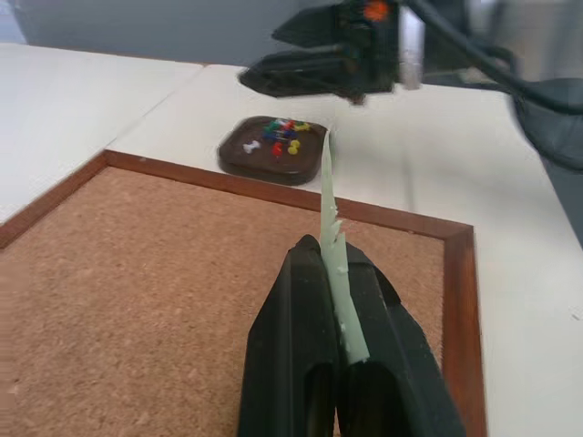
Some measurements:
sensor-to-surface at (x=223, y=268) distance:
20.8 cm
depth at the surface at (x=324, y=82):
25.0 cm
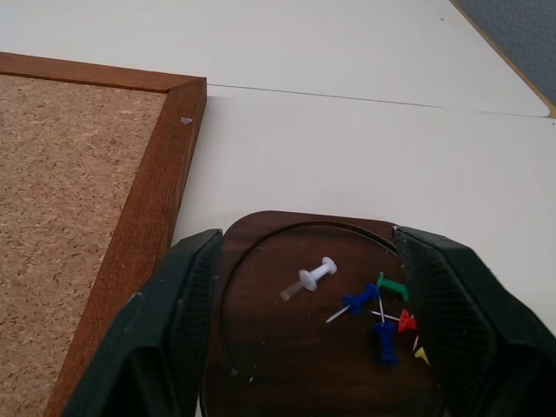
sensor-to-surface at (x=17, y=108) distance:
16.7 cm
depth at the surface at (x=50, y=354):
10.2 cm
